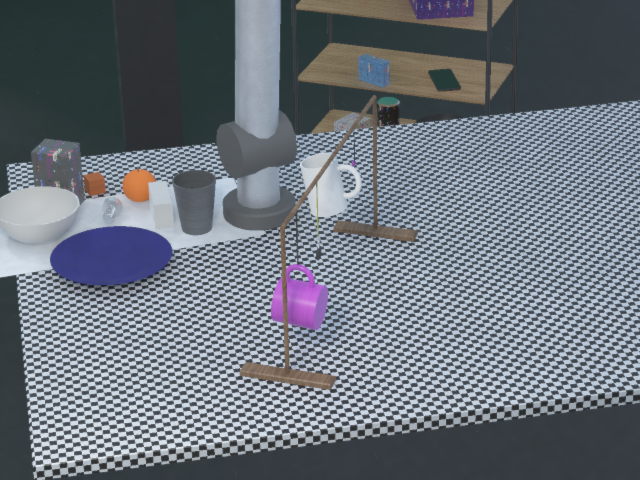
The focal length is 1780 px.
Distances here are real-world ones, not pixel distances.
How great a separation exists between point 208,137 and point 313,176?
2.743 metres

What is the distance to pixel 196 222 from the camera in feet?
11.190

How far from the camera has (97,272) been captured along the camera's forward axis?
329.9 cm

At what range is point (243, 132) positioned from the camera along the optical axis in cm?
336.5

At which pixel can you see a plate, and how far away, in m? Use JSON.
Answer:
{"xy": [111, 255], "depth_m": 3.356}

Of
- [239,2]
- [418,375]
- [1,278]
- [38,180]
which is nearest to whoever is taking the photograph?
[418,375]

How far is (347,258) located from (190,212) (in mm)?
318

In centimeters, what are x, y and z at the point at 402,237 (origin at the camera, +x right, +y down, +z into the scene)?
(15.7, -0.5, 338.7)

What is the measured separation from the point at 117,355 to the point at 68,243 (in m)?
0.397

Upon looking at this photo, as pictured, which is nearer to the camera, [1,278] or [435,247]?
[435,247]

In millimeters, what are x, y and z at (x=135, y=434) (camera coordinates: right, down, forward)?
(-295, 311, 2841)

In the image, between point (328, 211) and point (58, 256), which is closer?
point (328, 211)

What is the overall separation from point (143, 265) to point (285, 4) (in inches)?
143.66

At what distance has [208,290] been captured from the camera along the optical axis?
3241 mm

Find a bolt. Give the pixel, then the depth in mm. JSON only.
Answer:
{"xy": [111, 208], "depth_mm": 3476}

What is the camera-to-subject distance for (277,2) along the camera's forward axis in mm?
3240

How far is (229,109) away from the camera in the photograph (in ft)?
19.622

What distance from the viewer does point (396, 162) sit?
3.693 metres

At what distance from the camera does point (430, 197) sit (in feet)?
11.645
